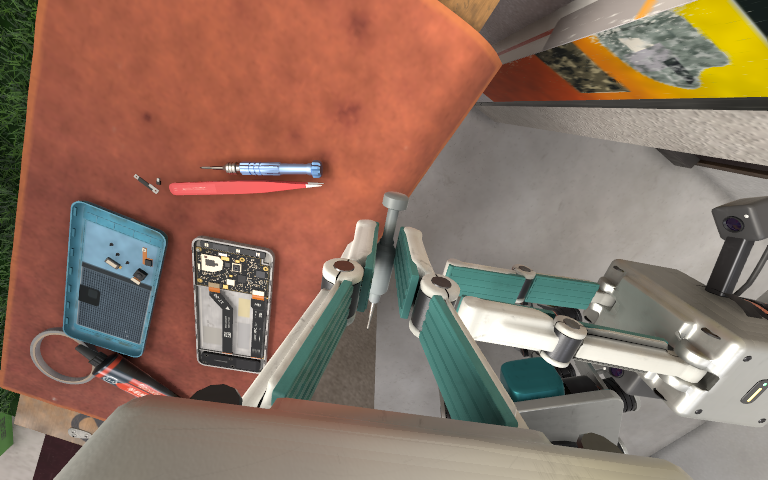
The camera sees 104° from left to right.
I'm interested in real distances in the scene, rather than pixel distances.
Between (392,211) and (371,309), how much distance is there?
0.071m

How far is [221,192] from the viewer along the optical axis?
0.244m

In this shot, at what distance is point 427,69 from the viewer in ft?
0.692

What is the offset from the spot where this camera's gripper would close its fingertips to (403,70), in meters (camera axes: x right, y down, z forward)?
(0.012, -0.127, 0.039)

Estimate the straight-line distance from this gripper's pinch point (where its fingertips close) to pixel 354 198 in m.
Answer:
0.091

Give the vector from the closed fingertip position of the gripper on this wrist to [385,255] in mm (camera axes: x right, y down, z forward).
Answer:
(-1, 1, 7)

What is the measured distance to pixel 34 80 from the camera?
214 mm

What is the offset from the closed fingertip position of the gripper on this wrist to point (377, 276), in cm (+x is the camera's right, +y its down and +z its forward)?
(-0.5, 1.5, 1.3)

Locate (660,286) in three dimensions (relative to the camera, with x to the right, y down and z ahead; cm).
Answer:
(18.8, 3.2, 20.4)

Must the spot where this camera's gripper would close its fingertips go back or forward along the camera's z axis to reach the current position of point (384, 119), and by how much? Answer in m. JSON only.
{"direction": "forward", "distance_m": 0.052}

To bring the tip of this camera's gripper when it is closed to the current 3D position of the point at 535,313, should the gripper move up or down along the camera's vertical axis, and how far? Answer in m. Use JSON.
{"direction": "down", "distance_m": 0.035}

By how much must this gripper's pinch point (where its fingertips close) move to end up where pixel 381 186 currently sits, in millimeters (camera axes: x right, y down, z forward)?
(-3, -52, 75)

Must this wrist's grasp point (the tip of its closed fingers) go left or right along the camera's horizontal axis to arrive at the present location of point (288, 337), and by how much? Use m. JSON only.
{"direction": "left", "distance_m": 0.031}

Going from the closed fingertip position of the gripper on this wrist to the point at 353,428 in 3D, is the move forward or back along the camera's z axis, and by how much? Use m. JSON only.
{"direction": "back", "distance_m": 0.125}

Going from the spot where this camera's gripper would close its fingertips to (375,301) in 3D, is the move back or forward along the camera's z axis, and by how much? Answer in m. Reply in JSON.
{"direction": "forward", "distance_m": 0.025}

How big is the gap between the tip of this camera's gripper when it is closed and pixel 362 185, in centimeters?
9.1

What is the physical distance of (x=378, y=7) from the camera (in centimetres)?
19.7

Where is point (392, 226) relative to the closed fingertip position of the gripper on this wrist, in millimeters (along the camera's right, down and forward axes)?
(4, -16, 4)
